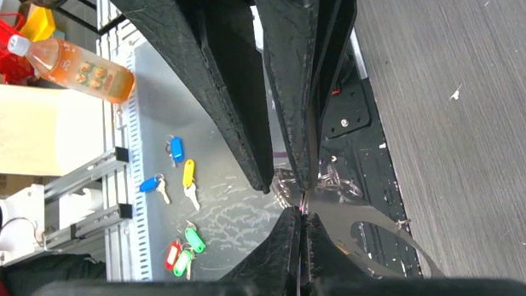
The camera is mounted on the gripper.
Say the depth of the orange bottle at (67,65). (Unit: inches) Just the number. 25.1
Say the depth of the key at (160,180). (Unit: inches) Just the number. 26.6
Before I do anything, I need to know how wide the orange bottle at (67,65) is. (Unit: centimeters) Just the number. 7.3
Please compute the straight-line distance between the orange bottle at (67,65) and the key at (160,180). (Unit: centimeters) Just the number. 25.3
